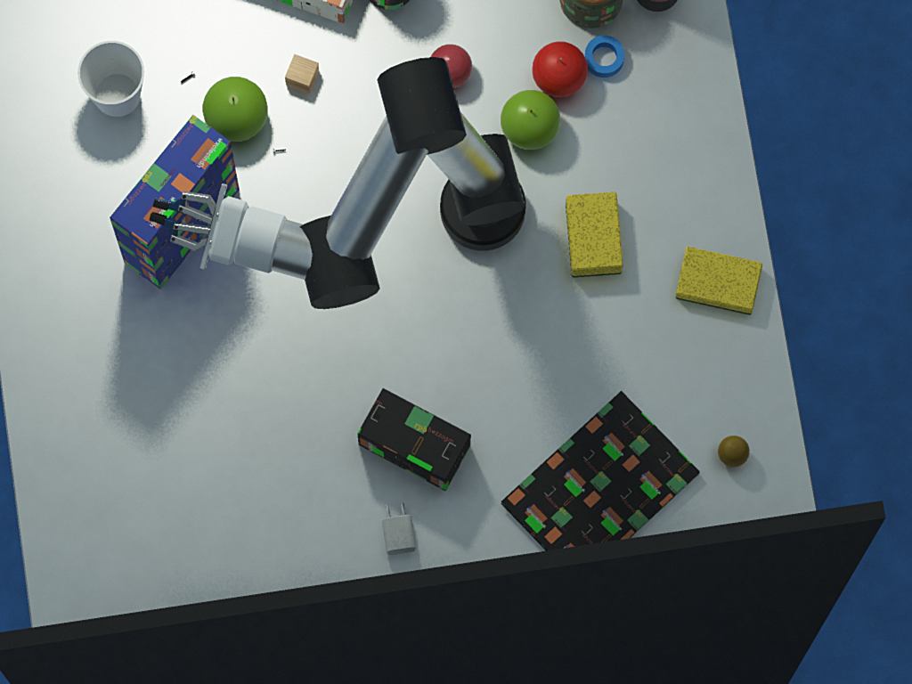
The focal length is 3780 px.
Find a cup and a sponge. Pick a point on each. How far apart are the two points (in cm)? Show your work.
Cup: pixel (112, 77), depth: about 487.4 cm
Sponge: pixel (594, 234), depth: about 478.9 cm
Gap across the image: about 65.1 cm
Depth gap = 487.4 - 478.9 = 8.5 cm
Total distance = sqrt(gap across the image^2 + depth gap^2) = sqrt(65.1^2 + 8.5^2) = 65.7 cm
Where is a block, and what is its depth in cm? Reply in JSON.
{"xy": [302, 73], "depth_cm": 484.4}
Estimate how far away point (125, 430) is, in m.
4.767
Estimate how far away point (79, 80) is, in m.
4.778
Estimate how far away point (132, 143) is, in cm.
485.7
